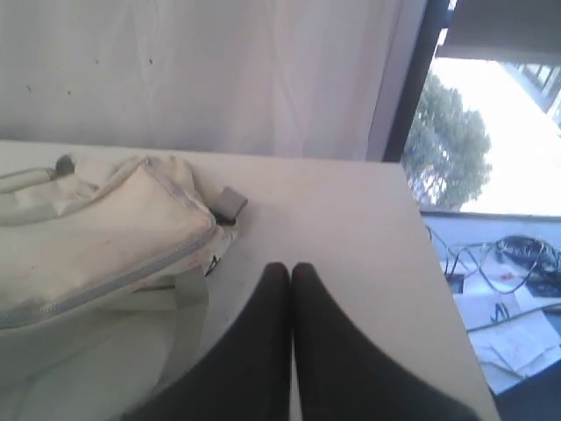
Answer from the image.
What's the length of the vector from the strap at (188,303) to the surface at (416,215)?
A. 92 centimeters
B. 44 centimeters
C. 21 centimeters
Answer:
B.
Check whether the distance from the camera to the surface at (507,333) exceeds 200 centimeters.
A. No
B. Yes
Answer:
A.
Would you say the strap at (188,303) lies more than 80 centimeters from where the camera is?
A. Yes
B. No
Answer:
B.
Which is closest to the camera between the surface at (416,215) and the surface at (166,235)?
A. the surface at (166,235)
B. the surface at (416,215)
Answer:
A.
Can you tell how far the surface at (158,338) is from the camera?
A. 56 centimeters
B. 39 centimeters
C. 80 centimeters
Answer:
A.
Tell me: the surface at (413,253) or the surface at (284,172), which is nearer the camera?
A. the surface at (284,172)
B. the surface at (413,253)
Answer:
B.
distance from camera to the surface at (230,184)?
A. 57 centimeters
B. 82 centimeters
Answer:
B.
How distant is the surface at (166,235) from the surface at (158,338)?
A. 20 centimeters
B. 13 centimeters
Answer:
B.
